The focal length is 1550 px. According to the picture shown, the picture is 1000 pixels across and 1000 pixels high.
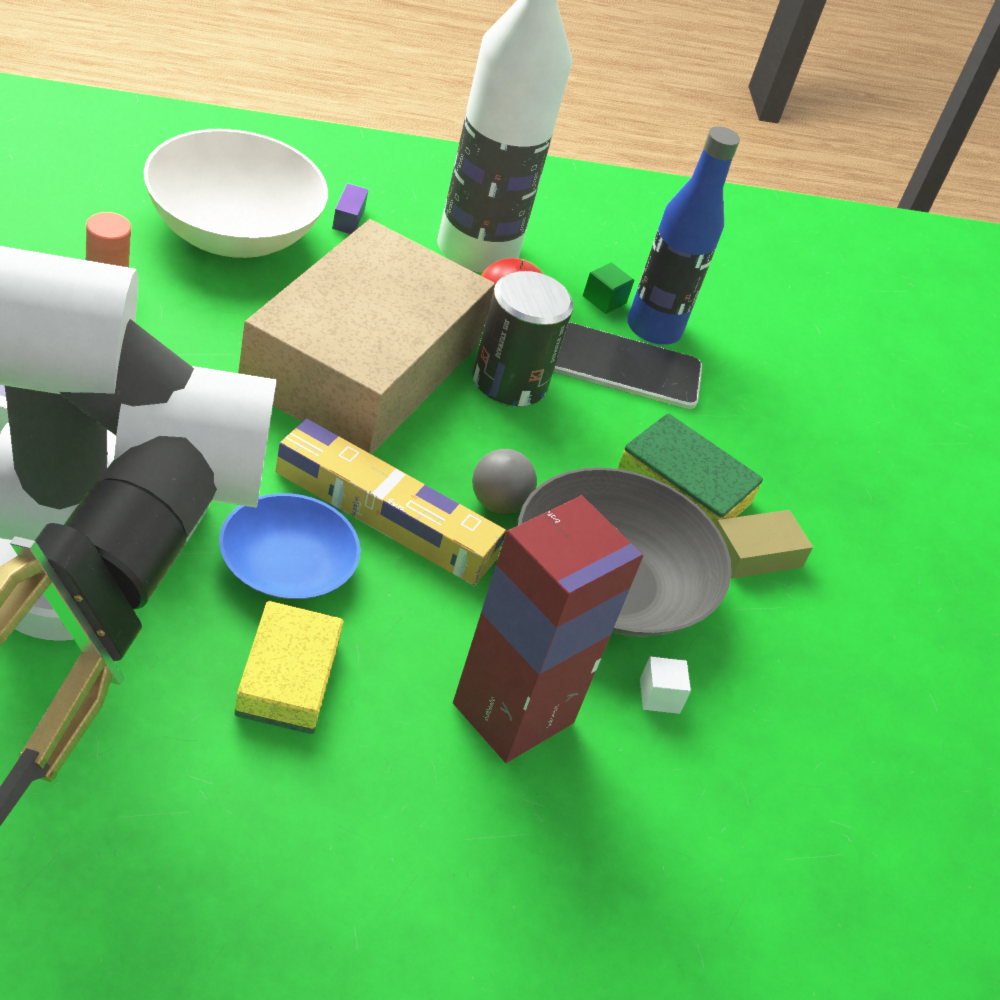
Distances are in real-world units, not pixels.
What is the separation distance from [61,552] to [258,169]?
0.81 metres

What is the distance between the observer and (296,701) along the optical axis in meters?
1.14

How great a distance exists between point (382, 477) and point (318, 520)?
66mm

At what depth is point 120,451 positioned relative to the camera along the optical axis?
955mm

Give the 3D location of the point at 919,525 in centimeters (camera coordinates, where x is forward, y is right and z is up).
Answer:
(147.2, 39.8, -2.4)

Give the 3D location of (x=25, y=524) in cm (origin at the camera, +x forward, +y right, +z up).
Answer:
(109.5, -33.5, -1.7)

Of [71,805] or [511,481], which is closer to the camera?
[71,805]

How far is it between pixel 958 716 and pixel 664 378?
437 mm

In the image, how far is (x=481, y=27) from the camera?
10.913 ft

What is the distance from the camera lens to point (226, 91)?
294.8 centimetres

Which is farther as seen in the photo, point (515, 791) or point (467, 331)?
point (467, 331)

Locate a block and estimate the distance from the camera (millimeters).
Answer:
(350,208), 1588 millimeters

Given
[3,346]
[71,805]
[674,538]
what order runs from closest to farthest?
[3,346]
[71,805]
[674,538]

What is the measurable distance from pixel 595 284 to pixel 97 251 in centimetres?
49.6

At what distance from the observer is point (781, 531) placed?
1385 millimetres

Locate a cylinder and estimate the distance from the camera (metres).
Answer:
(108, 239), 1.416 metres

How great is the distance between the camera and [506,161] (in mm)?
1506

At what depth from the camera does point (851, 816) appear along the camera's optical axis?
1.21 metres

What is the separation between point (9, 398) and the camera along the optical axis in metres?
1.00
